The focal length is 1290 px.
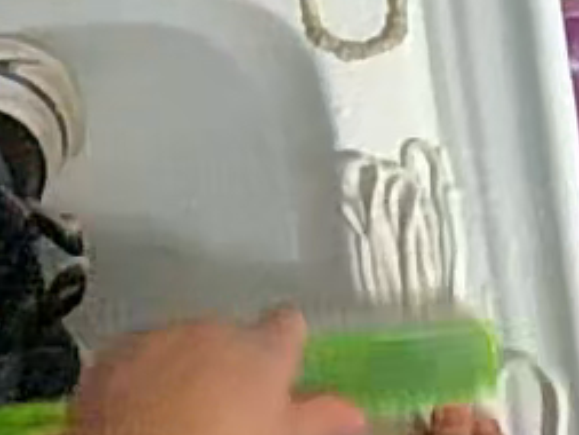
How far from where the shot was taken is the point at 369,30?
62.0 cm

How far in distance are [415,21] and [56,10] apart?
184mm

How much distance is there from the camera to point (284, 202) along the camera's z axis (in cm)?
64.5

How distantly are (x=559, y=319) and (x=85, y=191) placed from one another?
0.264 metres

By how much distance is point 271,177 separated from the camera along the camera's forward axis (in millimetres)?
647

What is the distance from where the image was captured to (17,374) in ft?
1.967

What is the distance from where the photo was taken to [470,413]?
586 millimetres

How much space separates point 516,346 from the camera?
586mm

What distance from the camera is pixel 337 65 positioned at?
2.030 ft

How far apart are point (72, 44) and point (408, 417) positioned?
10.15 inches

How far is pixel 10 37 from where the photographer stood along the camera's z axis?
0.664m

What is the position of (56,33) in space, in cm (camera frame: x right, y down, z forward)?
(-11.8, -9.4, 66.8)

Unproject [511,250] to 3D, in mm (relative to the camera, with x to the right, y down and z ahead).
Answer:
(103, 15, 591)

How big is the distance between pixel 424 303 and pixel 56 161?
0.211m

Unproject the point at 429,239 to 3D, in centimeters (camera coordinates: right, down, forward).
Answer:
(6.6, 1.0, 60.2)

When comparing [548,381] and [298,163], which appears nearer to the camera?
[548,381]

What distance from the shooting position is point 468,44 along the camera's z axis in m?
0.610

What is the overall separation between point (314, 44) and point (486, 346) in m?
0.166

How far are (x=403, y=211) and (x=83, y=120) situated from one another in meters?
0.184
